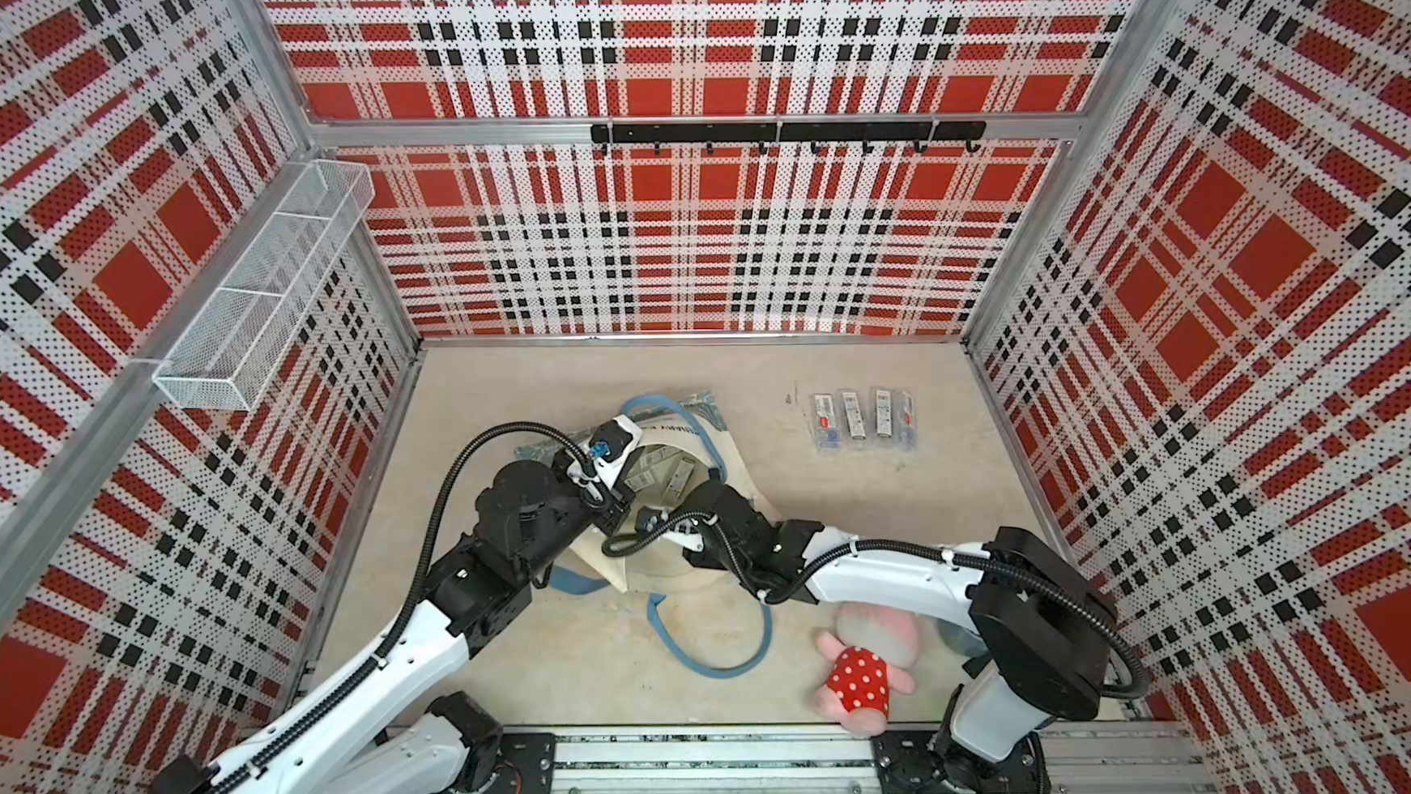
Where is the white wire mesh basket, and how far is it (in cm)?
(225, 360), 69.4 cm
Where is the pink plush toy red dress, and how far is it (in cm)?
(860, 689), 74.9 cm
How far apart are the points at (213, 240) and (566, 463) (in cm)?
54.1
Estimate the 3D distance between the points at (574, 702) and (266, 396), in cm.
60.8
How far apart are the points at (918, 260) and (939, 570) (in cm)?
79.6
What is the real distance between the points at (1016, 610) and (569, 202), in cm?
88.8
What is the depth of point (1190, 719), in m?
0.771
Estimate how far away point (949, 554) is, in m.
0.492
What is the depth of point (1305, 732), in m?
0.631
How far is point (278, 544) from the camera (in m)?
0.858
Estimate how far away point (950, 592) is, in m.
0.483
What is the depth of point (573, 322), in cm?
127.7
